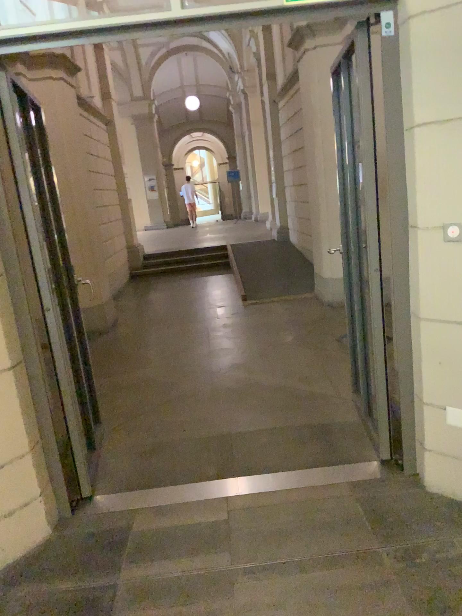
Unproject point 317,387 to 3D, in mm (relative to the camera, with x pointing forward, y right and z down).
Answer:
(3762, 629, 596)

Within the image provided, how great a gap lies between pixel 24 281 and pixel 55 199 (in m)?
0.76

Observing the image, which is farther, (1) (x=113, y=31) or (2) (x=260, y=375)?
(2) (x=260, y=375)

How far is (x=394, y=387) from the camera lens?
251 cm

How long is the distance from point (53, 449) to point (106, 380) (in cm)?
193

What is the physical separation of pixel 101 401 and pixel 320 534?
2.19 m

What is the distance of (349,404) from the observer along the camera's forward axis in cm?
340

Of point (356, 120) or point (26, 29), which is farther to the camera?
point (356, 120)

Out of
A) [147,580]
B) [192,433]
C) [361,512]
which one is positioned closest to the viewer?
[147,580]

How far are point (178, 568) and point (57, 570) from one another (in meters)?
0.52

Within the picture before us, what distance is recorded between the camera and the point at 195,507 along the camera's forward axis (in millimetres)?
2477

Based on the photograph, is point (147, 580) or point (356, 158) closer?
point (147, 580)

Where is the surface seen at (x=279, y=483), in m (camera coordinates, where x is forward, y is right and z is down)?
(2.57, 0.24, 0.89)

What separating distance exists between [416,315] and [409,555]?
3.19 ft

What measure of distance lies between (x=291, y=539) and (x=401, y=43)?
2085 millimetres

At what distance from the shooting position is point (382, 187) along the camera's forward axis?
2281 millimetres

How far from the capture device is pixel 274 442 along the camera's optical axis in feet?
9.86

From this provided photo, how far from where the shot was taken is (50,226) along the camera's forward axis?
266 cm

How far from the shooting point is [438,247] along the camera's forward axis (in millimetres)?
2107

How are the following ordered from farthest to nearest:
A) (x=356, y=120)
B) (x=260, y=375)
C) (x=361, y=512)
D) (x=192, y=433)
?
(x=260, y=375) > (x=192, y=433) > (x=356, y=120) > (x=361, y=512)

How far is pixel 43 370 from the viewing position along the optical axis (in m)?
2.40

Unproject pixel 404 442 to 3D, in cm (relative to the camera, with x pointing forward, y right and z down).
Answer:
(254, 85, 68)

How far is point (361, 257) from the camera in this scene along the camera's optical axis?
264 cm
